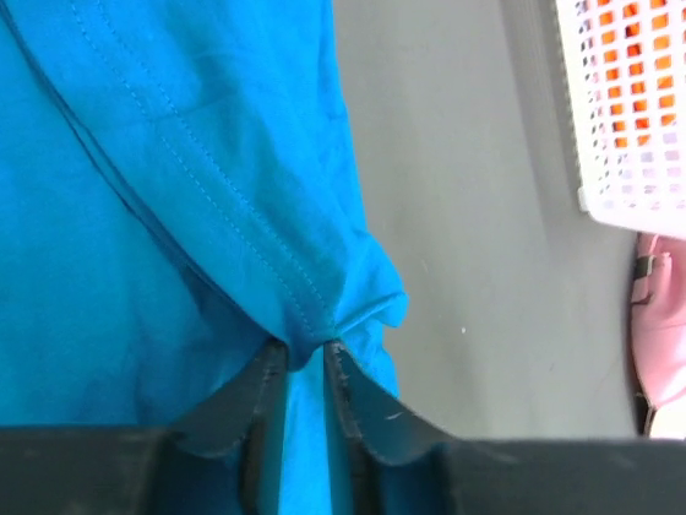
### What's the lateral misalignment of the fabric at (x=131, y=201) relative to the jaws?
4.4 cm to the left

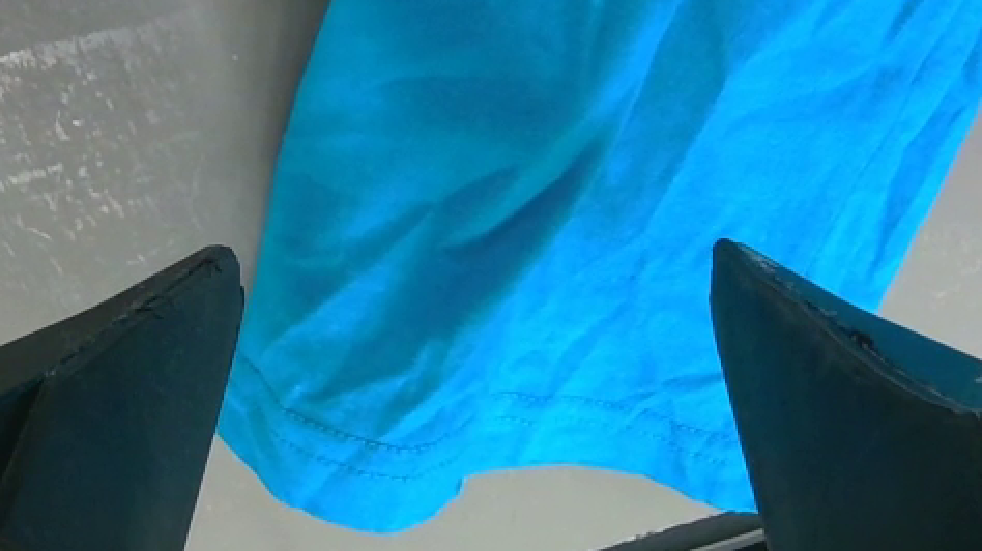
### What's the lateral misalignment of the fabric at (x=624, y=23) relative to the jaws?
2.7 cm to the right

